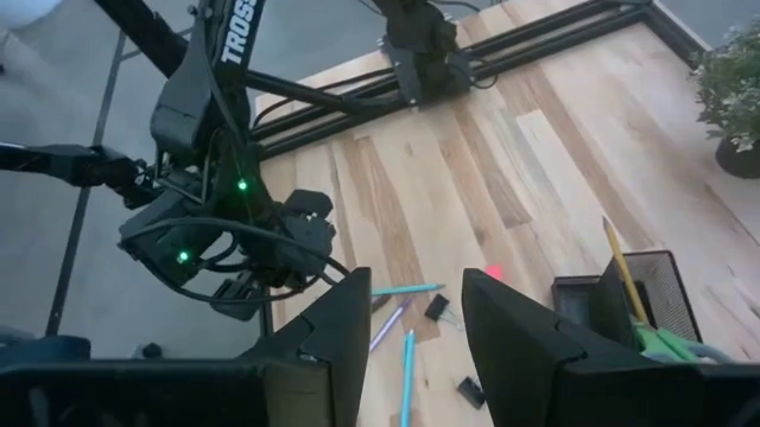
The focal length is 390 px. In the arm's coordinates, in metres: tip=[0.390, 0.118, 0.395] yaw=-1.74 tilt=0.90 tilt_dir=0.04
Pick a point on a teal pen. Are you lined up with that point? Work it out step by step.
Teal pen: at (410, 336)
Where the gripper would land if lowered straight down: (476, 395)
Error right in the image ≈ -0.077 m
Error up in the image ≈ 0.073 m
Image right, in the arm's axes = (cos(yaw), sin(yaw)) = (cos(-1.74), sin(-1.74)) = (-0.168, -0.986)
Image up, in the arm's axes = (-sin(yaw), cos(yaw)) = (0.986, -0.168)
Move = error right * image right + error up * image up = -0.077 * (-0.168, -0.986) + 0.073 * (0.986, -0.168) = (0.085, 0.064) m
New position = tip + move = (0.390, 0.118) + (0.085, 0.064) = (0.475, 0.182) m
Distance to move = sqrt(0.085^2 + 0.064^2) = 0.106 m
Lined up (within 0.02 m)? 0.106 >= 0.02, so no
